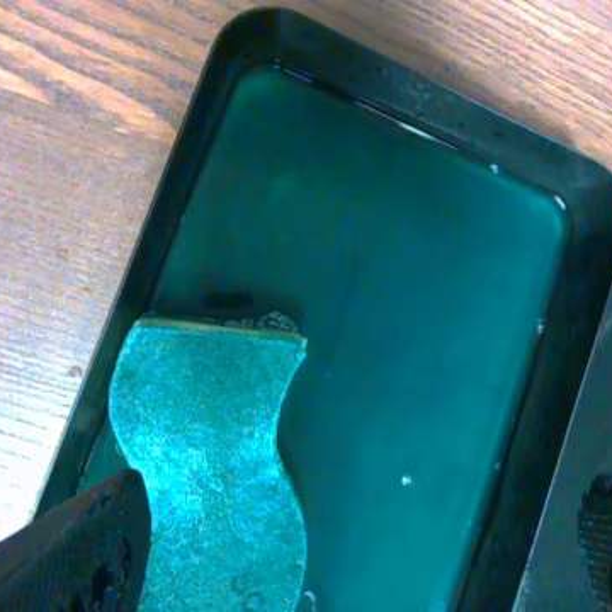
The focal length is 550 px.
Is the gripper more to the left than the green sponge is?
Nope
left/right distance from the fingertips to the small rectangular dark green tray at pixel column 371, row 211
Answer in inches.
right by 0.1
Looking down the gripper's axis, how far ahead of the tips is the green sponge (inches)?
4.1
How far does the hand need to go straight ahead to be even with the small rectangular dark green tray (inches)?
6.9
